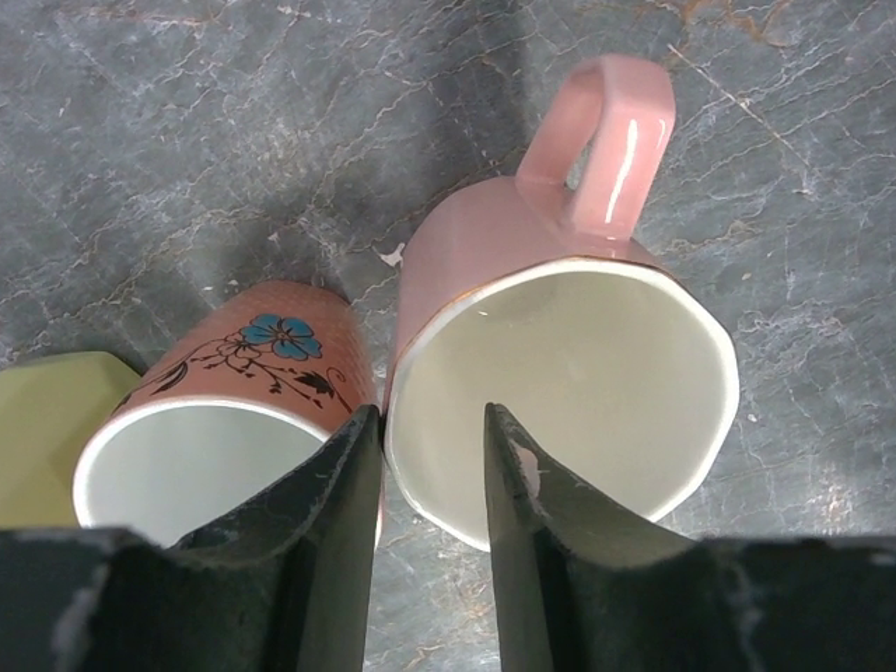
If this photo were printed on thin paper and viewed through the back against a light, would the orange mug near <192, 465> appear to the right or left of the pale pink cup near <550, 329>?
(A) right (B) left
A
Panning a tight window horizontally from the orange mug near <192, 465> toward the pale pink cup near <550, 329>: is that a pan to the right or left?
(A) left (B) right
B
